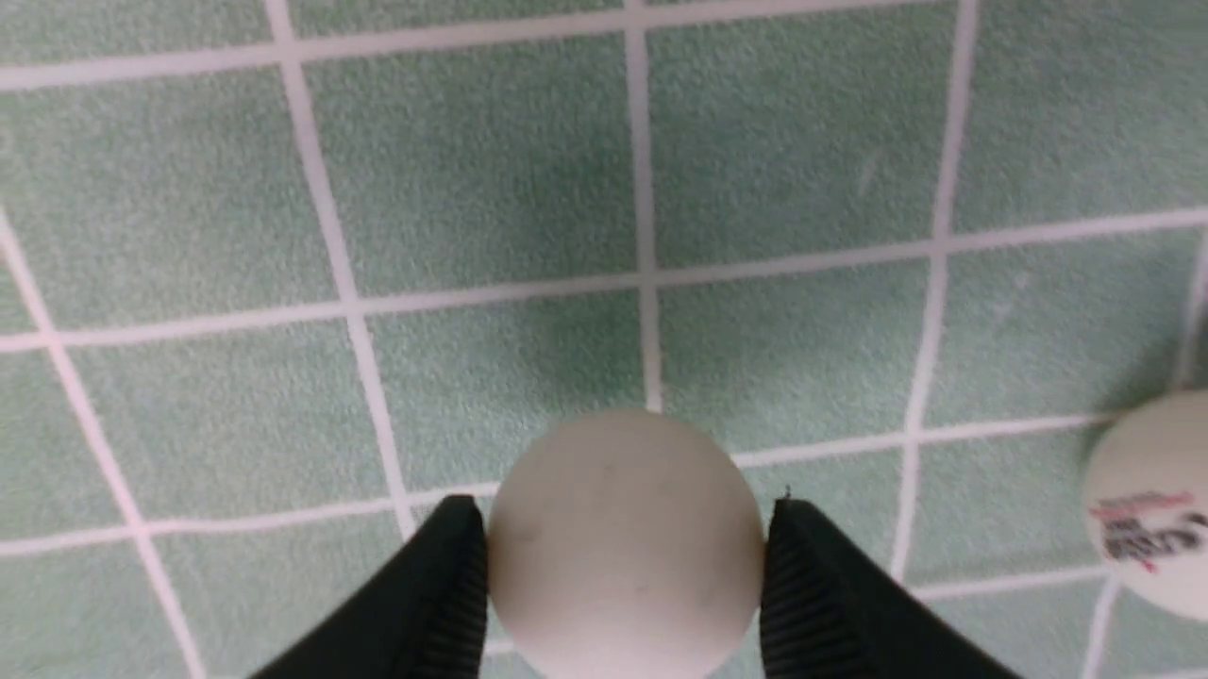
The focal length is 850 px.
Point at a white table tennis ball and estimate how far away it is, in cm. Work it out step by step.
Pixel: (1147, 474)
Edges: (1145, 406), (1145, 598)
Apparent size = 598 − 406 = 192 px
True size ≈ 3.3 cm
Distance from the camera = focal length × true size ÷ apparent size = 850 × 3.3 ÷ 192 = 14.6 cm
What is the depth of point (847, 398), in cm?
15.2
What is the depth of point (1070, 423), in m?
0.159
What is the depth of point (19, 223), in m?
0.126
